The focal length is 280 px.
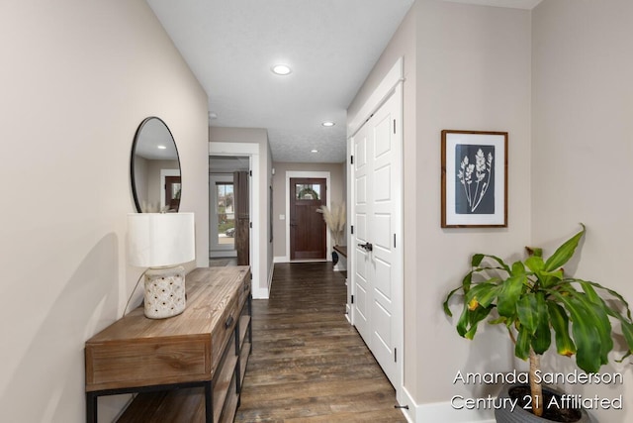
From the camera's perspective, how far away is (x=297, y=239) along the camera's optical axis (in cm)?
677

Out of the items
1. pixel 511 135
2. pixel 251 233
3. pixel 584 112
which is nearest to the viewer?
pixel 584 112

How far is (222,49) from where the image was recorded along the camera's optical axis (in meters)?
2.00

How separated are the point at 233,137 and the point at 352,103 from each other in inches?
70.0

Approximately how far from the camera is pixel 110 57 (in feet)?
4.04

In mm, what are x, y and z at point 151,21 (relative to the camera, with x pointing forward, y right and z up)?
(1619, -950, 1095)

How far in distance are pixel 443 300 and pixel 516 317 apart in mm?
400

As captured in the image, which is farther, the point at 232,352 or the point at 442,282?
the point at 232,352

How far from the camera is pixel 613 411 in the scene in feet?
4.18

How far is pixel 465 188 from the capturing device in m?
1.62

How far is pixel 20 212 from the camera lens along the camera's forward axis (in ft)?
2.66

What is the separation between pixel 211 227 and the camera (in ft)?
24.5

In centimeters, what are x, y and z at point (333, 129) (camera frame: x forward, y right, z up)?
(397, 24, 116)

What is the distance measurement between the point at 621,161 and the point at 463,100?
2.48 ft

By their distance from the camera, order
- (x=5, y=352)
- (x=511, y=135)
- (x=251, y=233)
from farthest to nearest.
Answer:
(x=251, y=233) → (x=511, y=135) → (x=5, y=352)

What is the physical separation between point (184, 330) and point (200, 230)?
1.53 m

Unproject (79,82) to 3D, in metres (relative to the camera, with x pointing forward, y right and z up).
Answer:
(1.05, -0.88, 0.48)

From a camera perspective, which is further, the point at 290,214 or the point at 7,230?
the point at 290,214

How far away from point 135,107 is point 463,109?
179 centimetres

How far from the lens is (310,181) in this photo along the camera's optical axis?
681cm

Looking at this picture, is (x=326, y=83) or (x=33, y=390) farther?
(x=326, y=83)

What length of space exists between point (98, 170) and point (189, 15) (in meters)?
1.13

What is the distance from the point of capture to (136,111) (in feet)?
4.79
